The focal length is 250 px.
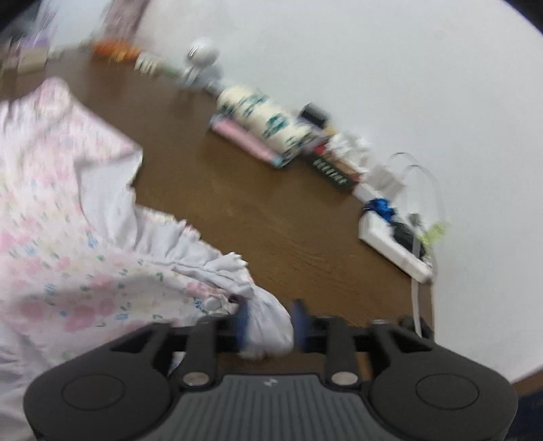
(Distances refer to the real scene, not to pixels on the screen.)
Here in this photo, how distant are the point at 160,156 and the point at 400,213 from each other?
42.9cm

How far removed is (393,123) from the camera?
0.452 metres

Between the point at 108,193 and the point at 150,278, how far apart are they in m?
0.124

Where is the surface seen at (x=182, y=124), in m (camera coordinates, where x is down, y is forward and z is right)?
(-0.203, 0.374, -0.153)

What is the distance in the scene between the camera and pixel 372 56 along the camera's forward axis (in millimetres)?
398

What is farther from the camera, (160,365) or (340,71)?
(340,71)

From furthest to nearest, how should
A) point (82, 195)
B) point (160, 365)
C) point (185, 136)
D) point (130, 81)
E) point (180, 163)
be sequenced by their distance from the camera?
point (130, 81), point (185, 136), point (180, 163), point (82, 195), point (160, 365)

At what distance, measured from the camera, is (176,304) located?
0.162 metres

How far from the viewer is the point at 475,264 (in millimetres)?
480

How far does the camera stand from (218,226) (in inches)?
10.29

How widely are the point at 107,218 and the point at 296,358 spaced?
21.1cm

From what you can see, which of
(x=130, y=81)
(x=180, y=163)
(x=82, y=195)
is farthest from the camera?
(x=130, y=81)

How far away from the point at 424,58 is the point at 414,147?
20.6cm

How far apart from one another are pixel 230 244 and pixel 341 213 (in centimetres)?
22.3

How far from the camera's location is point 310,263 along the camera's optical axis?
0.289 meters

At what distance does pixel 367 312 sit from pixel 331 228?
13.5 cm

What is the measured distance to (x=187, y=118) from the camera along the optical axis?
39.6 cm

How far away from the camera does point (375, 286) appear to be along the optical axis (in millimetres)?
319

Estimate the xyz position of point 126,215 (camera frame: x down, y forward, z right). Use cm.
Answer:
(-2.8, 20.7, -13.8)

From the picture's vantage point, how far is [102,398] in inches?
1.54

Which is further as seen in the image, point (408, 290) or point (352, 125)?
point (352, 125)

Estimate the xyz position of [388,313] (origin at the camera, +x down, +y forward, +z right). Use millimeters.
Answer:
(89, 295, 148)
